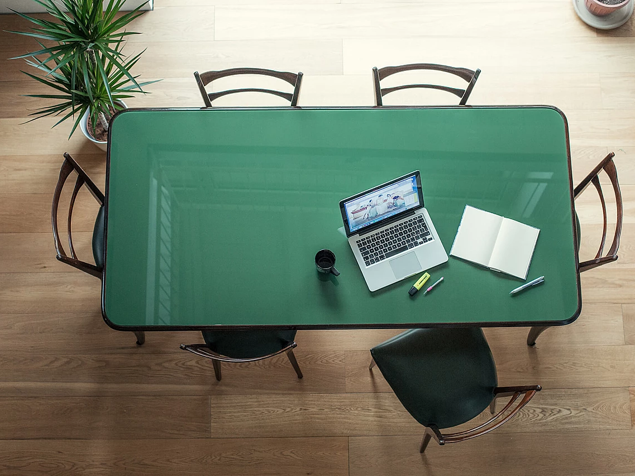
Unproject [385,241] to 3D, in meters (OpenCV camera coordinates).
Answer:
(0.26, 0.01, 2.06)

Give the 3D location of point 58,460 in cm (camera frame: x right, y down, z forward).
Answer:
(-119, 103, 251)

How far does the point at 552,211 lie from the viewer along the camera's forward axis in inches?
82.5

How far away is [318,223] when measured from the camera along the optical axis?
2.09 metres

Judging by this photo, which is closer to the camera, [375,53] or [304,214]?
[304,214]

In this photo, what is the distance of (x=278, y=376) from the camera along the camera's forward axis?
2622mm

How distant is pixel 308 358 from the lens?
264 cm

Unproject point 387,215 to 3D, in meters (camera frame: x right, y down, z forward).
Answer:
(0.27, -0.09, 2.04)

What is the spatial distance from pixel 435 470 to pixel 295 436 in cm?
66

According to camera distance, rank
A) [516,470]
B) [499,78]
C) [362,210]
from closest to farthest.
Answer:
1. [362,210]
2. [516,470]
3. [499,78]

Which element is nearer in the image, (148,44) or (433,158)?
(433,158)

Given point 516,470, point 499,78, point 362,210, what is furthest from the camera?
point 499,78

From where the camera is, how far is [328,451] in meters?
2.52

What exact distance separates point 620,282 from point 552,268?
37.4 inches

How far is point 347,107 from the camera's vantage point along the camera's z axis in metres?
2.22

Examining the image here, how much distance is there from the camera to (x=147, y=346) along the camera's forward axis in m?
2.67

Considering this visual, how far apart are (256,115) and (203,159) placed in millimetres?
283

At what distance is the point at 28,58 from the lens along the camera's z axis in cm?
307

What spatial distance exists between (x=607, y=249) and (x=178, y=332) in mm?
2235

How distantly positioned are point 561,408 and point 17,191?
2.98 metres

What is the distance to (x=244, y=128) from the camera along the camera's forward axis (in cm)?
221

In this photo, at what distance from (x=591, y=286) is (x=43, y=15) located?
3426 millimetres

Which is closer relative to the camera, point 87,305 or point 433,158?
point 433,158
